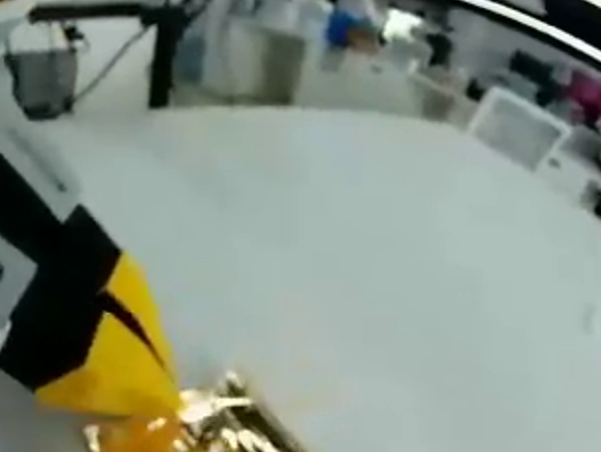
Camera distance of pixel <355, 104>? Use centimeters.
269.7 centimeters.
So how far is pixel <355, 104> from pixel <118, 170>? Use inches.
101.5 inches.
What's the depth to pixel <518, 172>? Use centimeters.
75.9 centimeters.
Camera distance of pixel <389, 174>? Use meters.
0.440 meters.
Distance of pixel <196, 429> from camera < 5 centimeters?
Nope.
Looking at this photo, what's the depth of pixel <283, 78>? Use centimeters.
331.5 centimeters.
